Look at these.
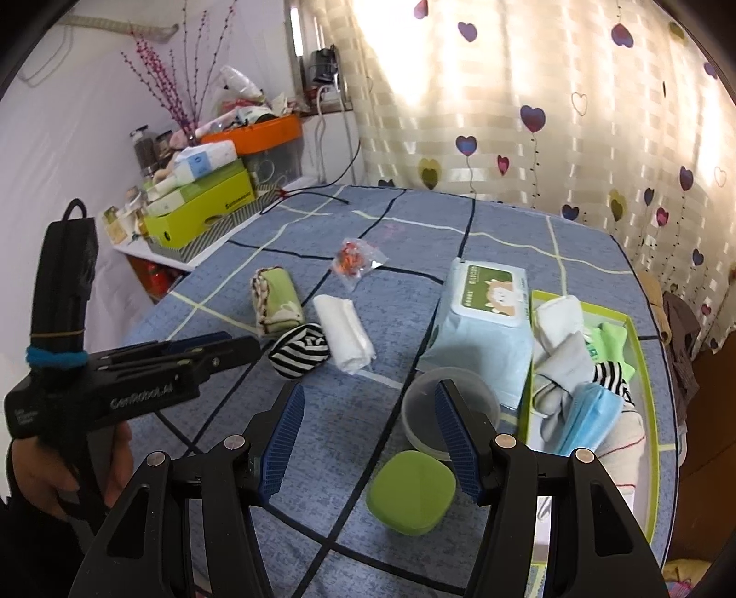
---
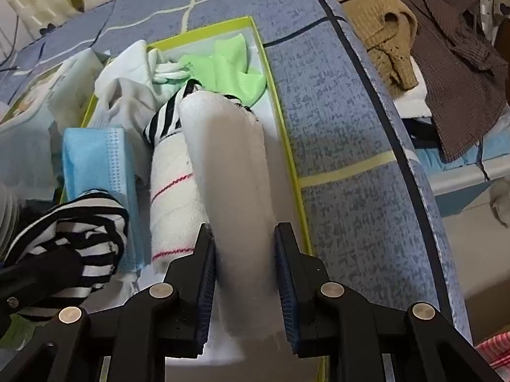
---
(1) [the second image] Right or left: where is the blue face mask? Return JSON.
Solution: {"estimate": "left"}
